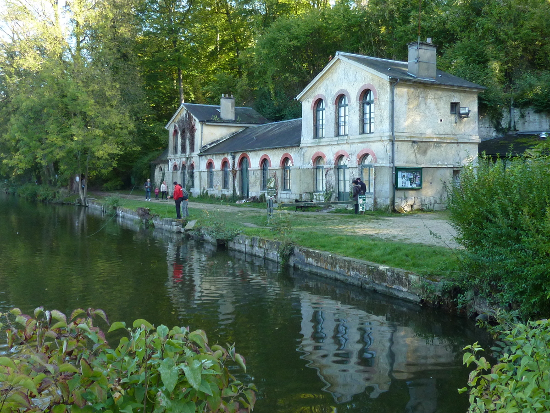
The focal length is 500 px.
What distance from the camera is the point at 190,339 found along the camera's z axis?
2.64 m

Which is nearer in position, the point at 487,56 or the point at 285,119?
the point at 487,56

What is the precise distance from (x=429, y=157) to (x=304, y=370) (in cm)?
1643

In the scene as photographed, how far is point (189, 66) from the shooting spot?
44048 millimetres

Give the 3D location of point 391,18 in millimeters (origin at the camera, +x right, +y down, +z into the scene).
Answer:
(7621, -12305, 32038)

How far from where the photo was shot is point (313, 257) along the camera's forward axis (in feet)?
40.4

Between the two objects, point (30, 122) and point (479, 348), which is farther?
point (30, 122)

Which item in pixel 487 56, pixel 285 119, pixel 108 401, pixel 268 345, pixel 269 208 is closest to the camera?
pixel 108 401

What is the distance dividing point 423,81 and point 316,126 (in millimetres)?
5771

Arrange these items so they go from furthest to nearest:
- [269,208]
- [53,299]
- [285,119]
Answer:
1. [285,119]
2. [269,208]
3. [53,299]

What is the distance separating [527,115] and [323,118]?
11.5 metres

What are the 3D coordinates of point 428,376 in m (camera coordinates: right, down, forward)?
(1.97, 2.16, 6.48)

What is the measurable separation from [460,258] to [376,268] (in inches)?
68.1

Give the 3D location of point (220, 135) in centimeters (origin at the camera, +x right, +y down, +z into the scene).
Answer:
(-372, -483, 3378)

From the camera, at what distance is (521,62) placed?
28719 millimetres

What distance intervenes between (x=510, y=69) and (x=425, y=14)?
6.12 m

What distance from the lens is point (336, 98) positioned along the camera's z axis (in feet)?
74.6

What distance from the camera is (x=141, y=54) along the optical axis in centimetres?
4258

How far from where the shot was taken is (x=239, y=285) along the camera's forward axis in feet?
37.2

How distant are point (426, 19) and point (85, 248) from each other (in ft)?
80.2

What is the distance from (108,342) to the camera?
764cm

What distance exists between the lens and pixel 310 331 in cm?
825

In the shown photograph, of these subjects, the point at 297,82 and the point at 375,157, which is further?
the point at 297,82
